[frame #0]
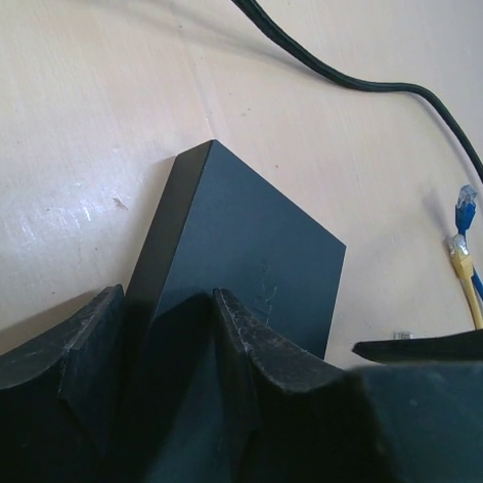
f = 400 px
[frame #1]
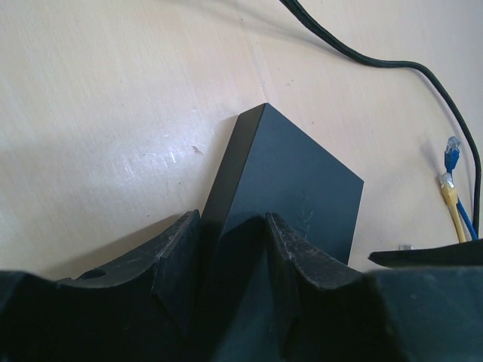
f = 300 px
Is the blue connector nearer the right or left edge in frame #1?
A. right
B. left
A
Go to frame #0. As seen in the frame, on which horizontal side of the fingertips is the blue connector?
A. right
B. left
A
